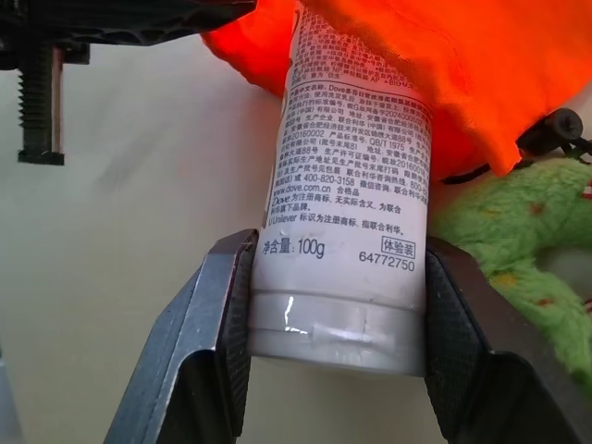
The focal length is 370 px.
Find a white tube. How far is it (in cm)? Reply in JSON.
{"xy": [338, 301], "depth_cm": 7.0}
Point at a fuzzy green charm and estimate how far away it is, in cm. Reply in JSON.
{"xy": [533, 210], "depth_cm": 10.5}
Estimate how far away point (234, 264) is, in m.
0.076
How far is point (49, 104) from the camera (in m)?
0.131
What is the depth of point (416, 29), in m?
0.095
